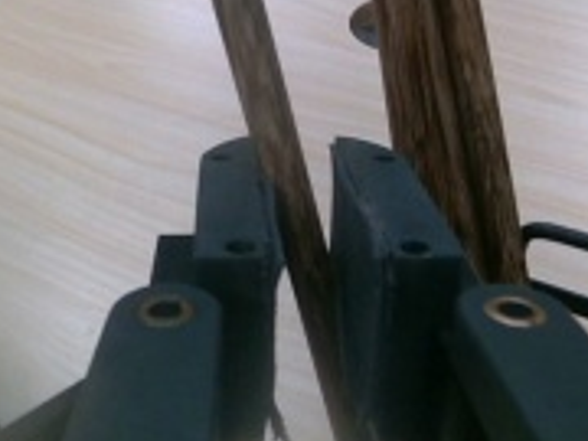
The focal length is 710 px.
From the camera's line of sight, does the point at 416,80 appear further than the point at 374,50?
No

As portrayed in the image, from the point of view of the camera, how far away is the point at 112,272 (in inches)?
12.17

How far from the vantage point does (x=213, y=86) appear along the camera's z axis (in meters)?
0.377

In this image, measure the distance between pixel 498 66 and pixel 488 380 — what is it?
33.9cm

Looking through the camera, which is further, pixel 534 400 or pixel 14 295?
pixel 14 295

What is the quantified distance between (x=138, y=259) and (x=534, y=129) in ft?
0.651

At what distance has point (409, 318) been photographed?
0.078 meters

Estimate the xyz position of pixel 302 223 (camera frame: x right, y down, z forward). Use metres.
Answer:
(0.001, 0.000, 0.097)

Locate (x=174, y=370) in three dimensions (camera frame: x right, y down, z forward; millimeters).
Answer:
(-10, 13, 62)

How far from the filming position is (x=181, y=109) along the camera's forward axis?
368mm

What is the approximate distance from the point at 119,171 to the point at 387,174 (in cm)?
26.7

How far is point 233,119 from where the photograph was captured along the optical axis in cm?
36.2

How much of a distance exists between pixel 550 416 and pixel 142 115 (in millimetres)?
331

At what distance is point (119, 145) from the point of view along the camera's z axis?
0.354 meters

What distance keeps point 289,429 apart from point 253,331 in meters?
0.200

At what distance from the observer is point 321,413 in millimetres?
271

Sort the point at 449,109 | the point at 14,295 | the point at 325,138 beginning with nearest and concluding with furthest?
the point at 449,109, the point at 14,295, the point at 325,138

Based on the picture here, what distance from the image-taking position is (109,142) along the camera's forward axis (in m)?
0.355

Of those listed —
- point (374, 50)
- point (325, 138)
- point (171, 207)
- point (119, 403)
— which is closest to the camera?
point (119, 403)

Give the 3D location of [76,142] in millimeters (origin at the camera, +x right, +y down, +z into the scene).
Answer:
(-112, -40, 356)

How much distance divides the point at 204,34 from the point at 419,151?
0.307m

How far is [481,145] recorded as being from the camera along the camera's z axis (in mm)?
124

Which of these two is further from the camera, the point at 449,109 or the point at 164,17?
the point at 164,17
